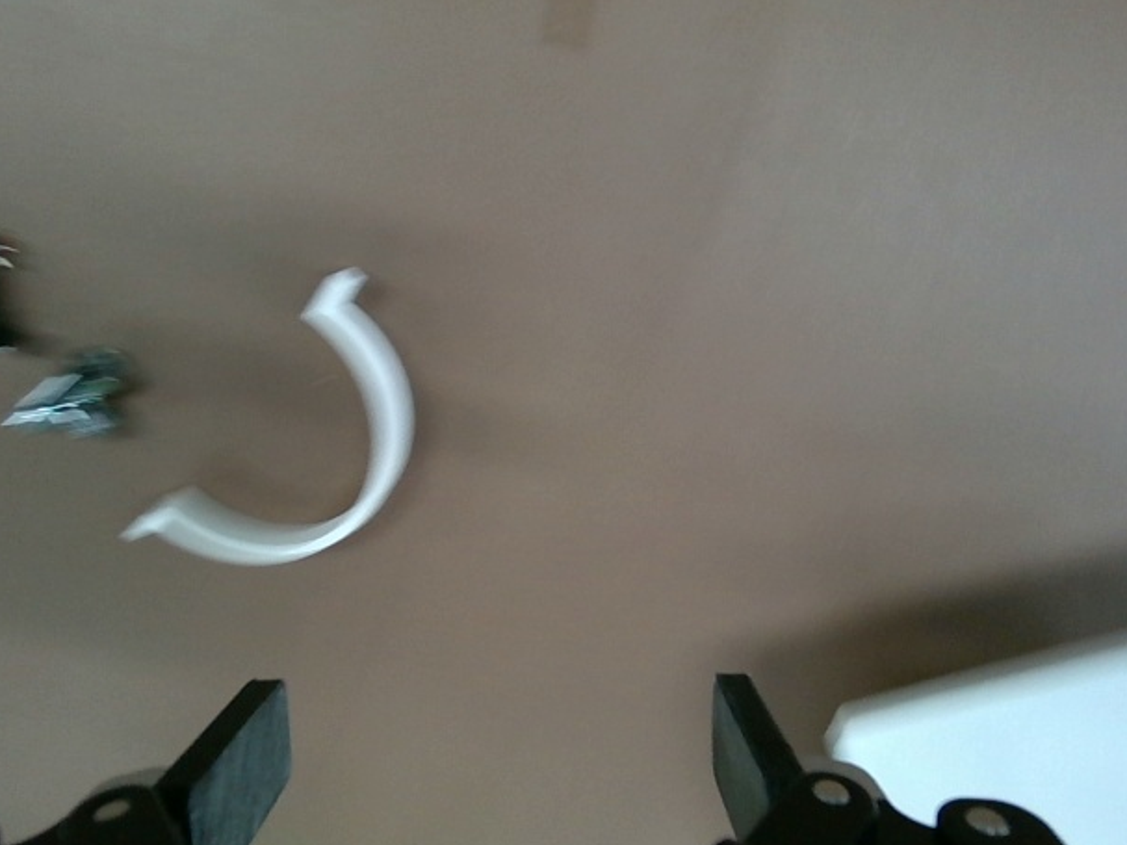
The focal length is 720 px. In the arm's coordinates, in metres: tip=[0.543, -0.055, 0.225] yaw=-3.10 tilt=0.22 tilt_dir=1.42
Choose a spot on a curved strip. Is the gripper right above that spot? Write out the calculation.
Curved strip: at (199, 524)
Spot straight below the gripper: (548, 400)
Offset right in the picture ≈ -0.205 m
Offset up in the picture ≈ -0.070 m
Picture right, in the arm's axes = (cos(yaw), sin(yaw)) = (cos(-3.10), sin(-3.10)) = (-0.999, -0.042)
Picture up, in the arm's axes = (-sin(yaw), cos(yaw)) = (0.042, -0.999)
Move = offset right × picture right + offset up × picture up = -0.205 × (-0.999, -0.042) + (-0.070) × (0.042, -0.999) = (0.202, 0.079) m
Target = tip + move = (0.543, -0.055) + (0.202, 0.079) = (0.745, 0.024) m
Length of the move = √(0.202² + 0.079²) = 0.217 m
Lined up (within 0.02 m)? 0.217 ≥ 0.02, so no
